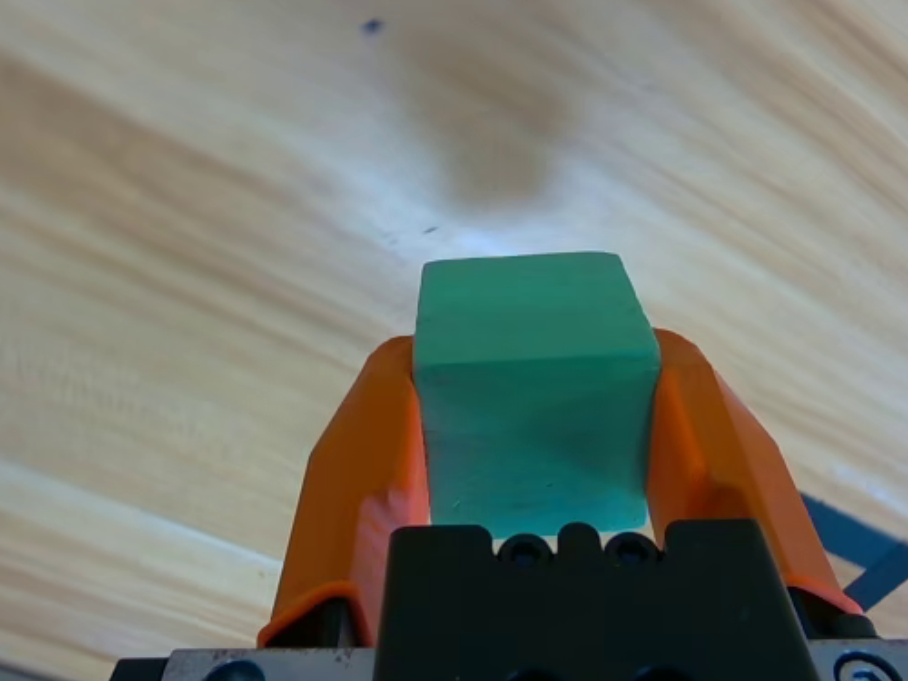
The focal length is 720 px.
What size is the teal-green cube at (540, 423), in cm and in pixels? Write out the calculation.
Physical span: about 5.4 cm
Edges: (530, 257), (547, 532)
Span in pixels = sqrt((547 - 530)^2 + (532 - 257)^2) = 276 px
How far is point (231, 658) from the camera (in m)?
0.08
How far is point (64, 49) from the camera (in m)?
0.18
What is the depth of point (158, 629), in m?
0.30
